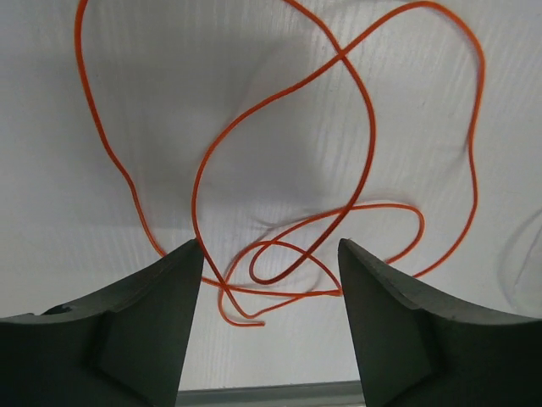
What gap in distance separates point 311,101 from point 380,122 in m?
0.032

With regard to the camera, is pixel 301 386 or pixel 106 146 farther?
pixel 301 386

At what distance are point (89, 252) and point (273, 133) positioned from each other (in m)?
0.106

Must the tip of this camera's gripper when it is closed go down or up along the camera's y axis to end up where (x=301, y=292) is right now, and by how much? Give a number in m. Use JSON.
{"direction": "down", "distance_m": 0.031}

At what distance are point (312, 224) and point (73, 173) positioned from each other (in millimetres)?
109

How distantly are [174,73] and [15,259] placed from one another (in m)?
0.120

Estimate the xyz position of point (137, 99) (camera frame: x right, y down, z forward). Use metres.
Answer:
(-0.051, -0.041, 0.124)

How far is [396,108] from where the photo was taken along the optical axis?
0.138 m

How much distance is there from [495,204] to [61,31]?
0.208 meters

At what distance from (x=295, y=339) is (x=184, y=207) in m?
0.122

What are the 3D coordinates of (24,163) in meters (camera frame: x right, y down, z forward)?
(-0.101, -0.018, 0.133)

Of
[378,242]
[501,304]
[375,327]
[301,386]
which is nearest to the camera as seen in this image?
[375,327]

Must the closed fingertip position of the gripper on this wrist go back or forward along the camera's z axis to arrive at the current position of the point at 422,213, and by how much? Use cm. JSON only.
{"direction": "forward", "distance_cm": 2.2}

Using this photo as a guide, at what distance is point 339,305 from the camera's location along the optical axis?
204mm

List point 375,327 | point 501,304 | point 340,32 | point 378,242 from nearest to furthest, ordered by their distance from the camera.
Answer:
point 375,327, point 340,32, point 378,242, point 501,304

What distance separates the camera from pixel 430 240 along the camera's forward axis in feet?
0.600

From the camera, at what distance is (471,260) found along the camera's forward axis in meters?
0.197

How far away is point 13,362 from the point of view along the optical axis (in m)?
0.047

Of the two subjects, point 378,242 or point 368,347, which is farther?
point 378,242

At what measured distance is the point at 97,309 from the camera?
72 millimetres

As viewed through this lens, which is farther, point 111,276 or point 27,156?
point 111,276

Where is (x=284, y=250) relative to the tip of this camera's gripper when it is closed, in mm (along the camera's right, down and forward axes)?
(8, 5, 25)

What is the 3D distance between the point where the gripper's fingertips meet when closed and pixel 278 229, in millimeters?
18

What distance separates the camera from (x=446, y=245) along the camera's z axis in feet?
0.612

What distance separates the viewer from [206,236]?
0.163 m

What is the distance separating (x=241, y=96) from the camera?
0.421 feet

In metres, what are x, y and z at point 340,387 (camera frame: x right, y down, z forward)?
(0.053, 0.141, 0.261)
